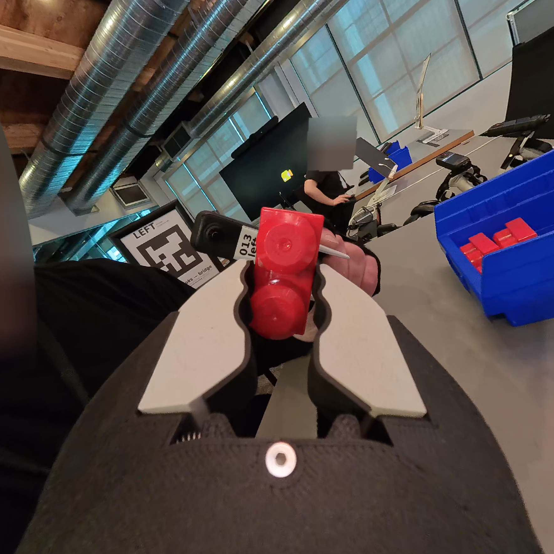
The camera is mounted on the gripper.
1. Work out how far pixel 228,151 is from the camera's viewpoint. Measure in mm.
5055 millimetres
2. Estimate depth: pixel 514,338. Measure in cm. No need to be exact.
26 centimetres
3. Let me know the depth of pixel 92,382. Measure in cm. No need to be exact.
30 centimetres
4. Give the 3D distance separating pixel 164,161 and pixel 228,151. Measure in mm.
1252 millimetres
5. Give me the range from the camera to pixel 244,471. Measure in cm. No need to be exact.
5 centimetres
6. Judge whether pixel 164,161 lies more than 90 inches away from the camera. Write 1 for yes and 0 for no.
1
